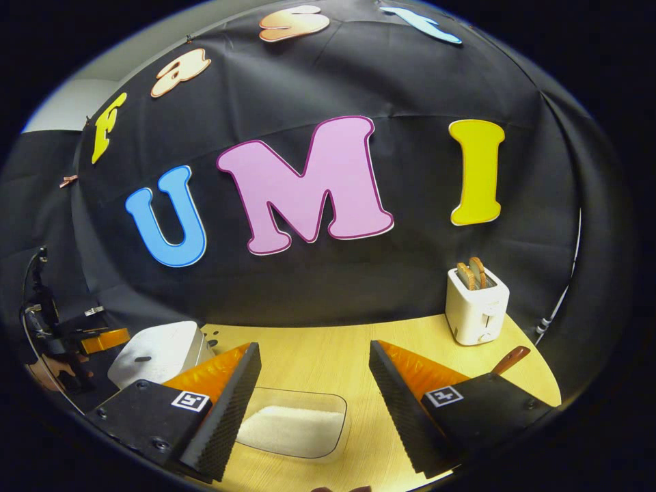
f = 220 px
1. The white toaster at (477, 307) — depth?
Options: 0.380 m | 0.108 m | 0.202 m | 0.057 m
0.380 m
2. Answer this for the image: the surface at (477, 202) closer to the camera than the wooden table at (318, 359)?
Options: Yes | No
Yes
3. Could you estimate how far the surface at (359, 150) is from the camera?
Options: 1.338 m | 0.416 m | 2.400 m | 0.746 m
0.416 m
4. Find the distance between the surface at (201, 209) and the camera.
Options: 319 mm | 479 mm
479 mm
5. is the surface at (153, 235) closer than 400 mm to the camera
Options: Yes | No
No
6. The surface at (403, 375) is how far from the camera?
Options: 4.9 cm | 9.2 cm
9.2 cm
